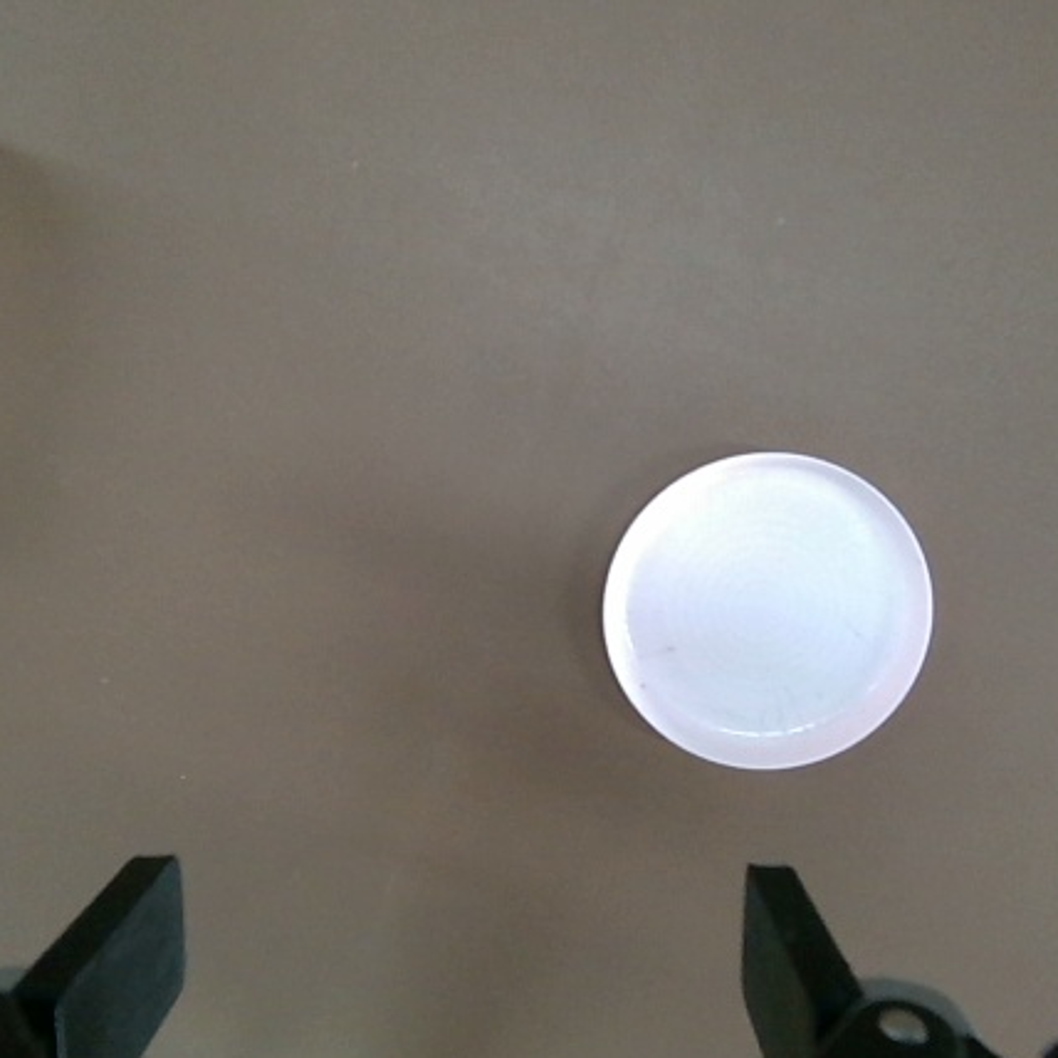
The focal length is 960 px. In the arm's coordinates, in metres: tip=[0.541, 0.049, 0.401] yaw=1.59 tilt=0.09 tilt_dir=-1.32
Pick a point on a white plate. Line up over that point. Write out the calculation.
White plate: at (767, 584)
Spot straight below the gripper: (567, 545)
Gap right in the image ~ 0.116 m
Gap up in the image ~ -0.022 m
Image right, in the arm's axes = (cos(yaw), sin(yaw)) = (cos(1.59), sin(1.59)) = (-0.019, 1.000)
Image up, in the arm's axes = (-sin(yaw), cos(yaw)) = (-1.000, -0.019)
Move = gap right * image right + gap up * image up = 0.116 * (-0.019, 1.000) + (-0.022) * (-1.000, -0.019) = (0.020, 0.116) m
Goal = tip + move = (0.541, 0.049) + (0.020, 0.116) = (0.561, 0.165) m
Length of the move = sqrt(0.020**2 + 0.116**2) = 0.118 m
Lined up before moving (within 0.02 m)? 0.118 >= 0.02, so no
